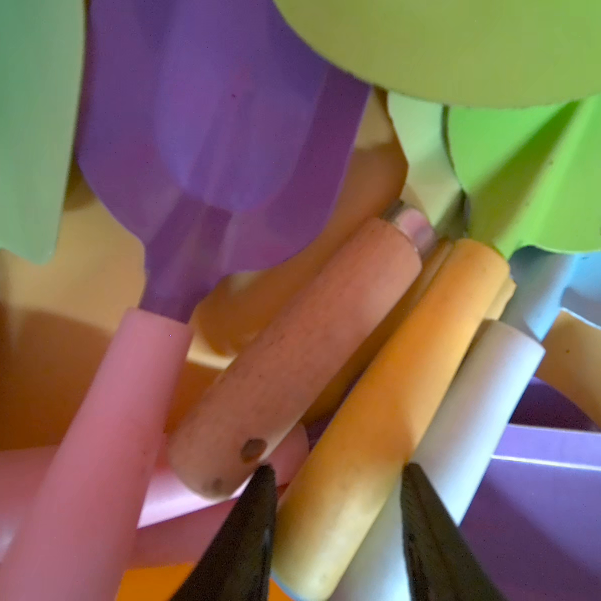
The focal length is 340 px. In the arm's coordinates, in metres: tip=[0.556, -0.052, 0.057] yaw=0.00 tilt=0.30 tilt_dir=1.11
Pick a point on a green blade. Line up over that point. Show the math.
Green blade: at (571, 42)
Going straight down, the gripper lands at: (335, 481)
Offset right in the picture ≈ 0.060 m
Offset up in the picture ≈ 0.107 m
Picture right, in the arm's axes = (cos(yaw), sin(yaw)) = (cos(0.00), sin(0.00)) = (1.000, 0.000)
Picture up, in the arm's axes = (-sin(yaw), cos(yaw)) = (0.000, 1.000)
Move = offset right × picture right + offset up × picture up = 0.060 × (1.000, 0.000) + 0.107 × (0.000, 1.000) = (0.060, 0.107) m
Target = tip + move = (0.556, -0.052) + (0.060, 0.107) = (0.616, 0.055) m
Length of the move = √(0.060² + 0.107²) = 0.123 m
Lined up before moving (within 0.02 m)? 0.123 ≥ 0.02, so no
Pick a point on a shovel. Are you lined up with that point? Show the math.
Shovel: at (221, 117)
Going straight down, the gripper lands at: (335, 481)
Offset right in the picture ≈ -0.027 m
Offset up in the picture ≈ 0.092 m
Picture right, in the arm's axes = (cos(yaw), sin(yaw)) = (cos(0.00), sin(0.00)) = (1.000, 0.000)
Picture up, in the arm's axes = (-sin(yaw), cos(yaw)) = (0.000, 1.000)
Move = offset right × picture right + offset up × picture up = -0.027 × (1.000, 0.000) + 0.092 × (0.000, 1.000) = (-0.027, 0.092) m
Target = tip + move = (0.556, -0.052) + (-0.027, 0.092) = (0.529, 0.040) m
Length of the move = √((-0.027)² + 0.092²) = 0.096 m
Lined up (within 0.02 m)? 0.096 ≥ 0.02, so no
